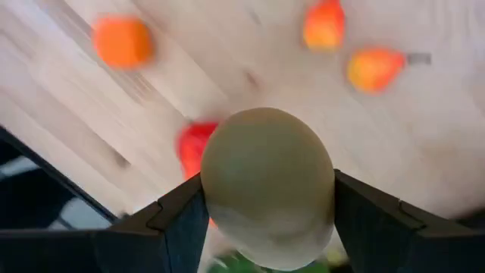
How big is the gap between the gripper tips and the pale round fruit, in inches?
1 inch
